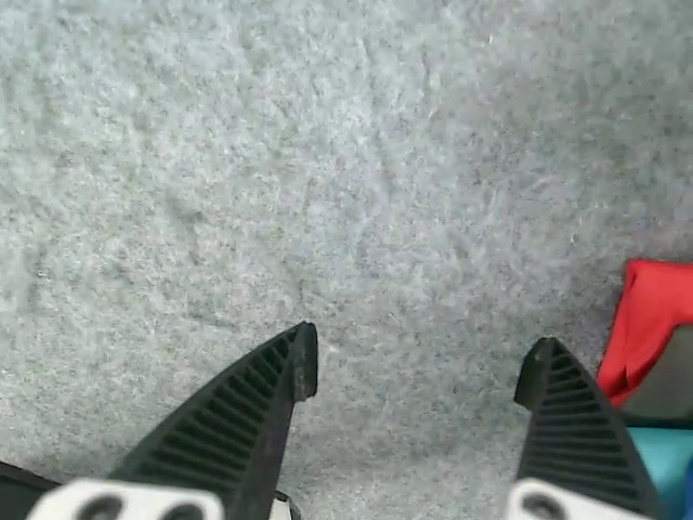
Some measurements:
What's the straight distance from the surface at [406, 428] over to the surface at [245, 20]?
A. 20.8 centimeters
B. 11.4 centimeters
A
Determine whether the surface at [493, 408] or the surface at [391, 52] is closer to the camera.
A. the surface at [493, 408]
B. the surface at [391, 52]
B
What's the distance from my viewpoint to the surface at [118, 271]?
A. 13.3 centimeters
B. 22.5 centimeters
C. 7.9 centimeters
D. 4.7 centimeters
B
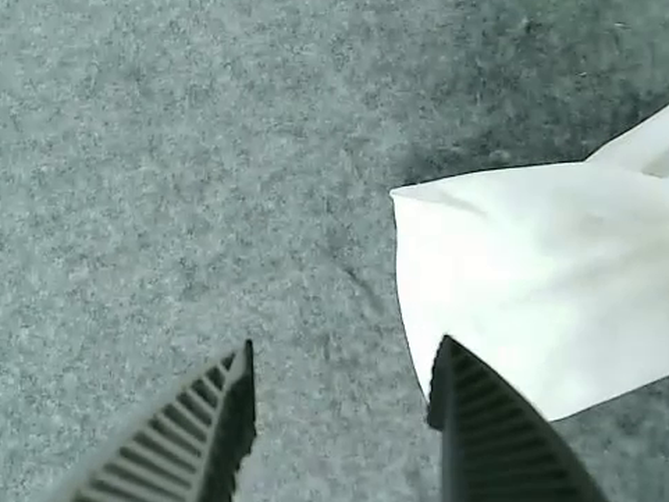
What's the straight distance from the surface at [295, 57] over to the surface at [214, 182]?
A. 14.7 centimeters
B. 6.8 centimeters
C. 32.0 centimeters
B
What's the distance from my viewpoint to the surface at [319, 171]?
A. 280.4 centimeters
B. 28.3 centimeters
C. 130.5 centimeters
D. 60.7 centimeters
B
